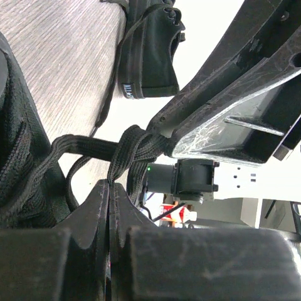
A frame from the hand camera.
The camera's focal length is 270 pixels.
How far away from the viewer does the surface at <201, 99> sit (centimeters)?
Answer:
approximately 15.1 centimeters
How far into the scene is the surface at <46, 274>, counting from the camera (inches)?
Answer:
approximately 1.2 inches
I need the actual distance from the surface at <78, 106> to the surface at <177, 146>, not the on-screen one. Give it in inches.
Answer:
approximately 5.2 inches
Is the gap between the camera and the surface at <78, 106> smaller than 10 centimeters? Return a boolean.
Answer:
false
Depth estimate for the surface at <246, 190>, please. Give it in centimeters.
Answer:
approximately 50.7 centimeters
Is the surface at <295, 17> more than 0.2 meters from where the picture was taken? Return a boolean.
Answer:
false
